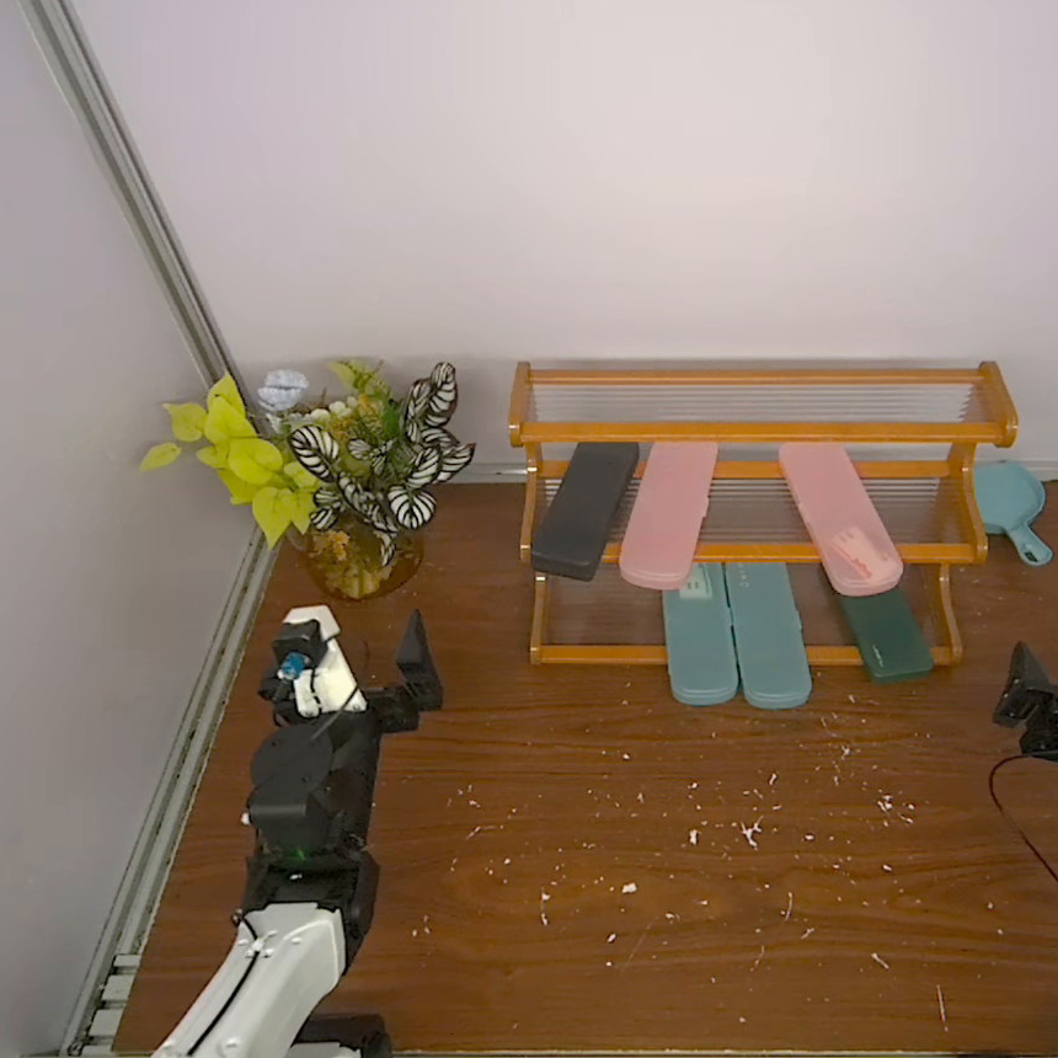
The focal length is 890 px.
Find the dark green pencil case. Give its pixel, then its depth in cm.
(894, 646), 100.6 cm
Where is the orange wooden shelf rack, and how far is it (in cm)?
(833, 508), 96.0 cm
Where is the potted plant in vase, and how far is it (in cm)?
(345, 476), 87.9 cm
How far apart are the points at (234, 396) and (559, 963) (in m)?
0.661
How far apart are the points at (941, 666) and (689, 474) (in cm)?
36.2
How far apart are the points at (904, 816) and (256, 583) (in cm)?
83.9
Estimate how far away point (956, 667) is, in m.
1.011
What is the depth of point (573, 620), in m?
1.244
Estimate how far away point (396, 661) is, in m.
0.730
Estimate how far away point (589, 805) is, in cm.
93.2
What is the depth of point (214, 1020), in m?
0.496
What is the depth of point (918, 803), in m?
0.929
